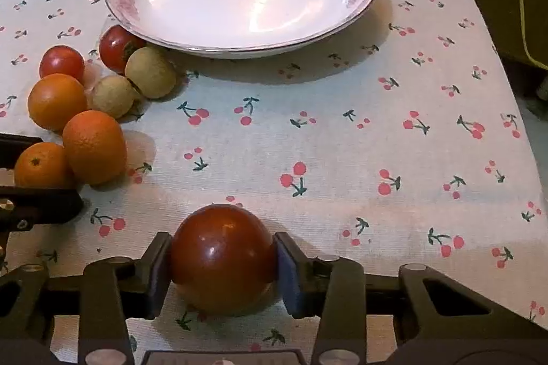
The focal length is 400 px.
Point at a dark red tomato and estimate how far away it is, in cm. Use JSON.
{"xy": [222, 257], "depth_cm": 11.9}
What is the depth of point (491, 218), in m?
0.16
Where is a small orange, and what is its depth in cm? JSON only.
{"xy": [41, 165], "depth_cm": 17.6}
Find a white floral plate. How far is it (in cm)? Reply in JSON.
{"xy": [357, 10], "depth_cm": 20.6}
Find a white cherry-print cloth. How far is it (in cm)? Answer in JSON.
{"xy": [383, 144], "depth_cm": 19.4}
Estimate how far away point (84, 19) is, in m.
0.28
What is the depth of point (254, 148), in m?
0.20
